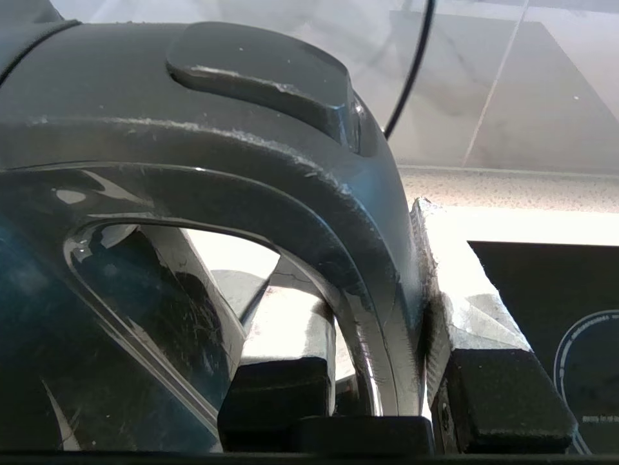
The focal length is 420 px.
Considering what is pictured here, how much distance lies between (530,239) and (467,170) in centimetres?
11.0

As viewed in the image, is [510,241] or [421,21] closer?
[421,21]

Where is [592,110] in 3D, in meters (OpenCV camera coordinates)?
(0.263, -0.113, 0.372)

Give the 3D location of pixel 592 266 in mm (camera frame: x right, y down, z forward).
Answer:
(306, 36, 430)

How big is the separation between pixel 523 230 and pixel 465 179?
0.308ft

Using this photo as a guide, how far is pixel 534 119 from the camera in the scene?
1.239ft

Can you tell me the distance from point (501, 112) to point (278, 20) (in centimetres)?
21.2

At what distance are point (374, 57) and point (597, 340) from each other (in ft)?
1.082

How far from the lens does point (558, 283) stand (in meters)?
0.417

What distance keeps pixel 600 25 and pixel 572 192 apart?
0.181 m

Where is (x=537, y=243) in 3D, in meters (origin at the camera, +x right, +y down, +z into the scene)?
(0.250, 0.012, 0.442)

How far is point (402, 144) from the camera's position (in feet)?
1.303

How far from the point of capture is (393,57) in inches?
13.19

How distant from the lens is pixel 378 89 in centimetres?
35.5

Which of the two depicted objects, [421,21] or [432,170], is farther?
[432,170]

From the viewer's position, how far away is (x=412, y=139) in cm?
39.2

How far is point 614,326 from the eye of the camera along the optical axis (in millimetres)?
386

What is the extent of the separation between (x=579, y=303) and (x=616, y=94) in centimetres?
20.0

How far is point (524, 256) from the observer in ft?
1.434

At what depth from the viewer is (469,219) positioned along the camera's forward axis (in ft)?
1.494
